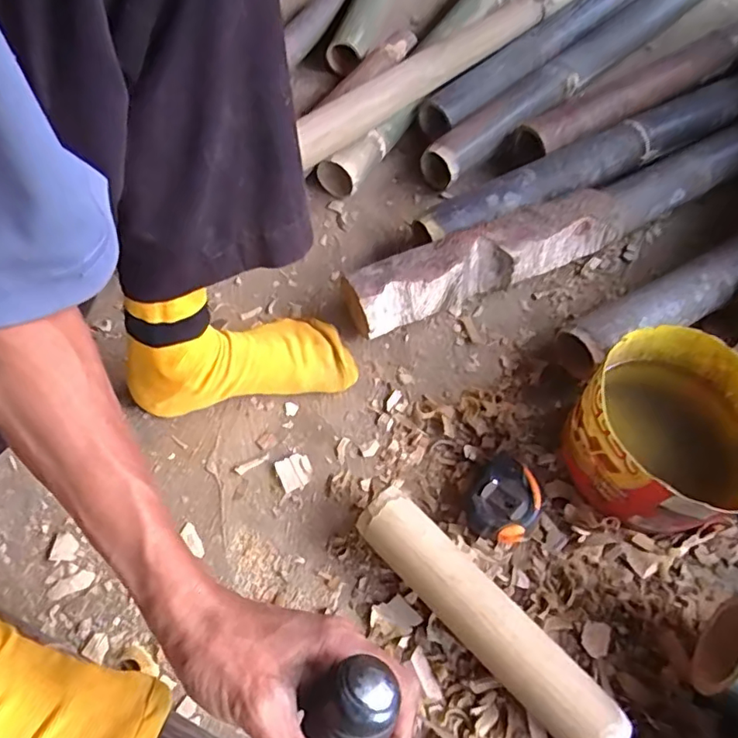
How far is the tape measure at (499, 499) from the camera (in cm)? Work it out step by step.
Endpoints: (503, 452), (504, 544)
Real span ≈ 8.1 cm
Apparent span = √((504 − 503)² + (544 − 452)²) = 92 px
Focal length ≈ 550 px
Distance from the camera = focal length × real span / apparent span = 550 × 8.1 / 92 = 48.4 cm
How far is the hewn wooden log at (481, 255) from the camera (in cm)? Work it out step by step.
Endpoints: (349, 309), (615, 208)
Real span ≈ 30.7 cm
Apparent span = √((615 − 349)² + (309 − 208)²) = 285 px
Distance from the camera = focal length × real span / apparent span = 550 × 30.7 / 285 = 59.2 cm
